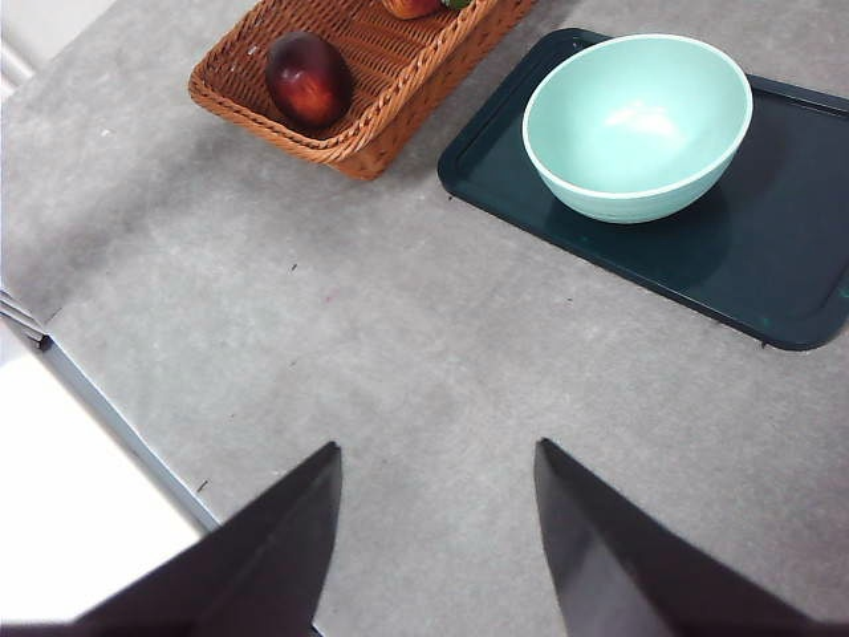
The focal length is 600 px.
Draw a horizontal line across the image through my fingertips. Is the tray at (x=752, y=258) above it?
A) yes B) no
A)
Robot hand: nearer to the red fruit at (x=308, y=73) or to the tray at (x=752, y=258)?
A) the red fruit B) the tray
B)
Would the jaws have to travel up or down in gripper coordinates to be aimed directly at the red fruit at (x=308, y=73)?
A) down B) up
B)
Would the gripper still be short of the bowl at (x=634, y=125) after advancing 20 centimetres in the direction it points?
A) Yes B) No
A)
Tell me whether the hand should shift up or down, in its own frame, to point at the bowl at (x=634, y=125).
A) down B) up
B)
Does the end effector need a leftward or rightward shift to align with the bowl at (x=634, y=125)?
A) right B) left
A)
